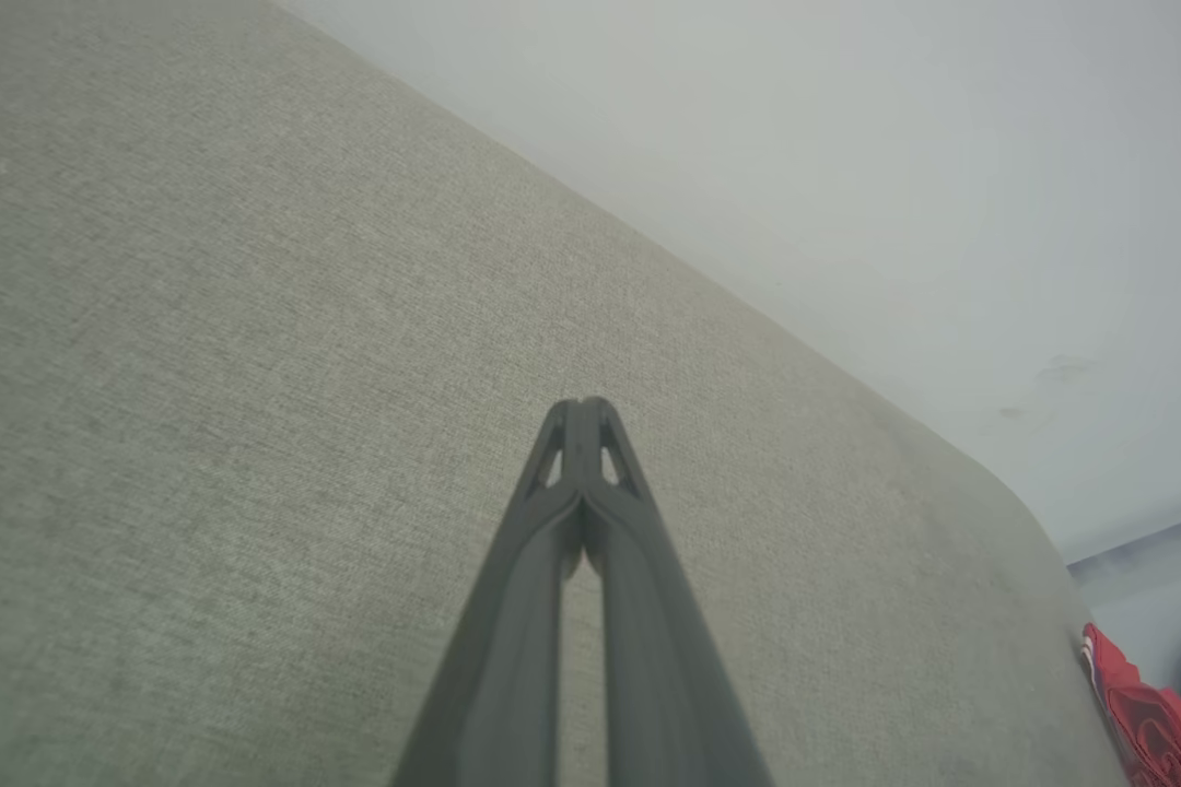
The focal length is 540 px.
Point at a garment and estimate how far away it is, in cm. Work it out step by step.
Pixel: (1145, 723)
Edge pixels: (1108, 722), (1179, 696)
Size in pixels = sqrt((1179 - 1108)**2 + (722 - 696)**2) = 76 px
Real size ~ 5.4 cm
Distance from the camera = focal length * real size / size in pixels = 540 * 5.4 / 76 = 38.4 cm
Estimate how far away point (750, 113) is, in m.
0.56
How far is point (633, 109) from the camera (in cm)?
56.8
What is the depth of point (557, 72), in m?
0.55
